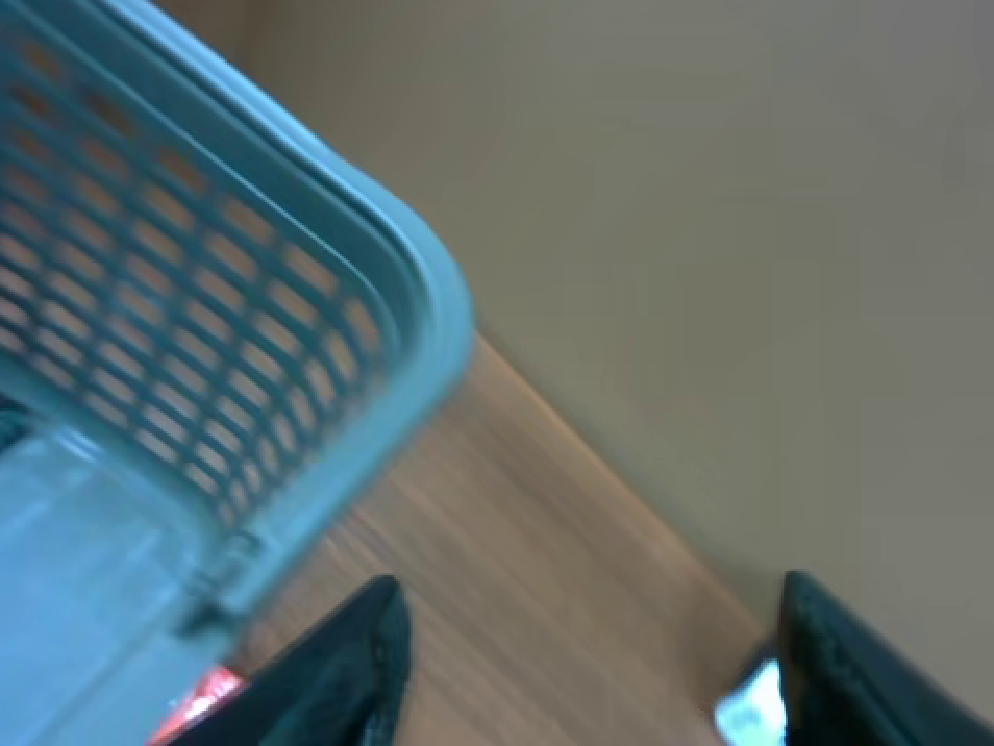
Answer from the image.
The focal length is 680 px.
How far left/right must the TCP travel to sit in line with the basket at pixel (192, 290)? In cm, please. Answer: 20.0 centimetres to the left
Along the direction of approach, how far does the basket lie ahead of the tips? In cm, please. Answer: 24.5 centimetres
